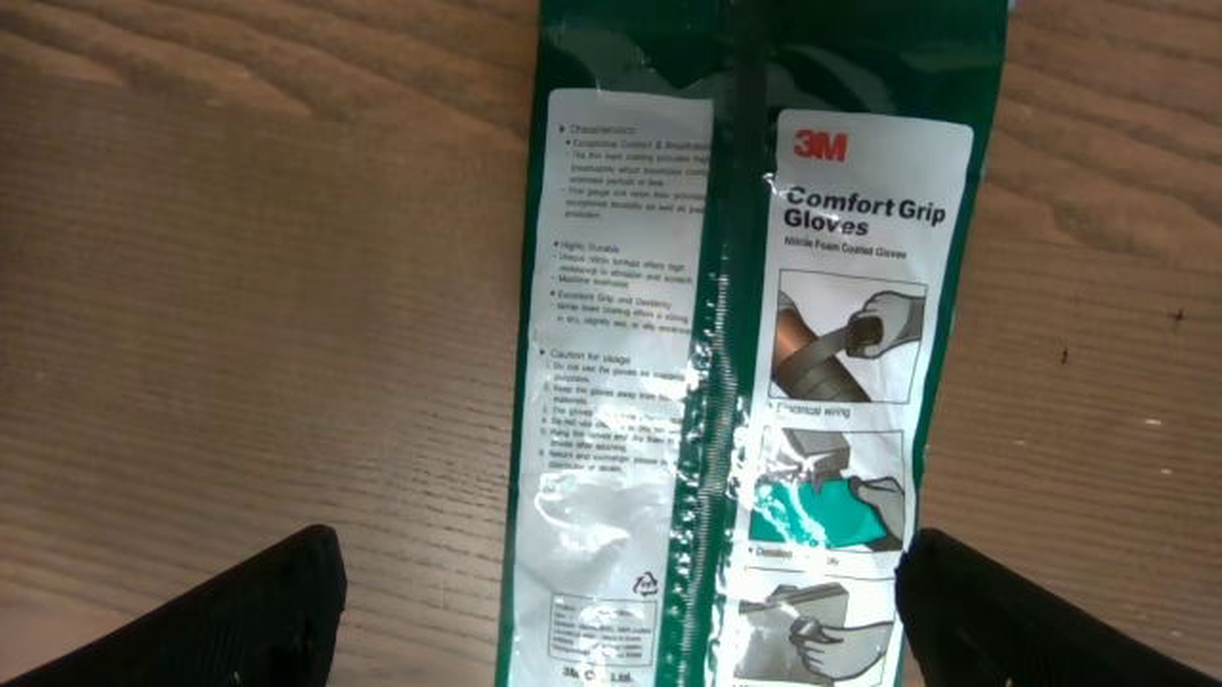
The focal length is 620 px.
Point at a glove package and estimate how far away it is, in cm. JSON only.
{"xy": [760, 130], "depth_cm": 18.0}
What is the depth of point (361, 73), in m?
0.194
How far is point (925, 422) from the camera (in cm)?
20.1
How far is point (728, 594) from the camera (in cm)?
19.7
